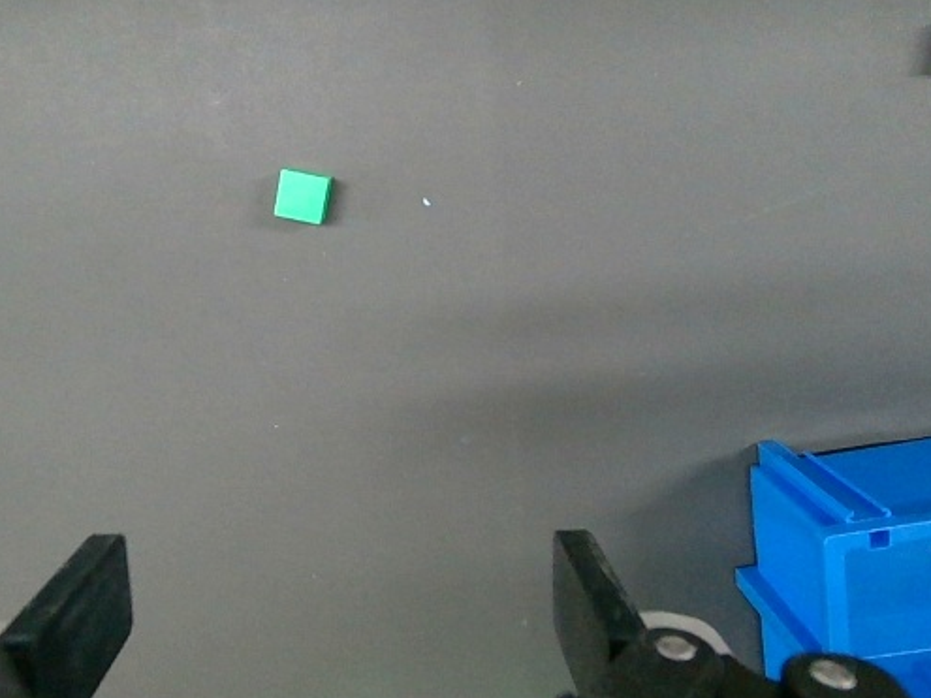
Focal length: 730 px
Query: Across, is the green cube bigger than 0.6 inches?
A. Yes B. No
Result: A
Query: From the blue bin near (869, 533), how far is the green cube near (301, 198)?
A. 17.7 inches B. 8.1 inches
Result: A
